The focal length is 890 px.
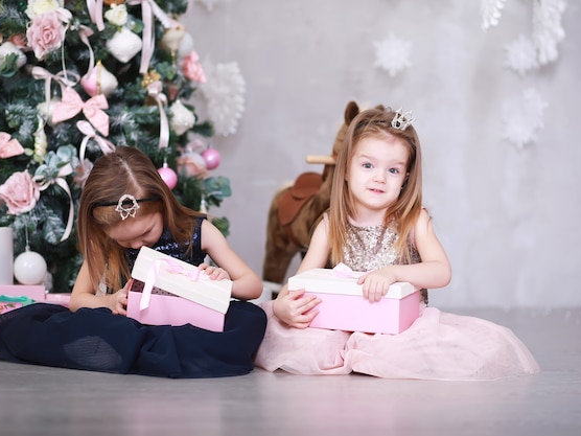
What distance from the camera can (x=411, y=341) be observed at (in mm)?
2336

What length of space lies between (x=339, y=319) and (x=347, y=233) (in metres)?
0.35

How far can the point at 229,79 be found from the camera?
14.6ft

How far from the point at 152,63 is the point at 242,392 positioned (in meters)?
1.69

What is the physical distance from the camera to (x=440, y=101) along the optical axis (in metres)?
4.62

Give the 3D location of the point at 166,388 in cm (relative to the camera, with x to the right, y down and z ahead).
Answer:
(-29, 40, 208)

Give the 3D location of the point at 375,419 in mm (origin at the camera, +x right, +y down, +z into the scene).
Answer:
(170, 402, 1771)

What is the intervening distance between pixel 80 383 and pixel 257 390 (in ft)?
1.39

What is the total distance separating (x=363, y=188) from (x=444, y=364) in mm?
605

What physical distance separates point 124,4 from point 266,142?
1.47 m

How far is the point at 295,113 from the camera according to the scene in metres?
4.62

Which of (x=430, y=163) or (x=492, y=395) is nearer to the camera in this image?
(x=492, y=395)

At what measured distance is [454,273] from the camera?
4.70 m

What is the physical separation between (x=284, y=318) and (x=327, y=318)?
12 centimetres

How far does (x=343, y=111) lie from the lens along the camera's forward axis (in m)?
4.60

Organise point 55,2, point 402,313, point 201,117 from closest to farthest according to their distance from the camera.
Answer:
point 402,313 → point 55,2 → point 201,117

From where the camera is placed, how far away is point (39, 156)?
3.12 m

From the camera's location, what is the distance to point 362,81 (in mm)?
4596

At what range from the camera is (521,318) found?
401cm

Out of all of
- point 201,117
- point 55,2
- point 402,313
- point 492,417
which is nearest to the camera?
point 492,417

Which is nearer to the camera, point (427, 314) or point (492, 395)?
point (492, 395)

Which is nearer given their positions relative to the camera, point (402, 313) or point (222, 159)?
point (402, 313)

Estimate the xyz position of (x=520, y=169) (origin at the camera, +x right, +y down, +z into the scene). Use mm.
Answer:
(1209, -252, 4651)
